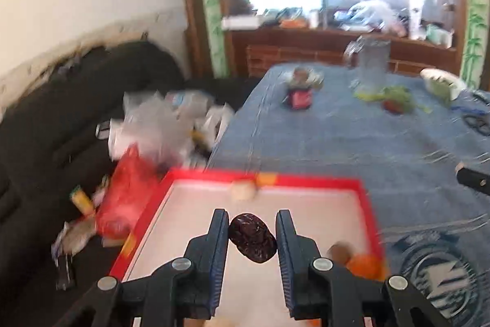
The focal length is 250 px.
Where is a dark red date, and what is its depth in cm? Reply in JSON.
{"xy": [249, 233], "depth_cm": 11.2}
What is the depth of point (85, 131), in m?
0.820
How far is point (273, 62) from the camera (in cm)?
123.1
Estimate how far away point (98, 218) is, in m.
0.575
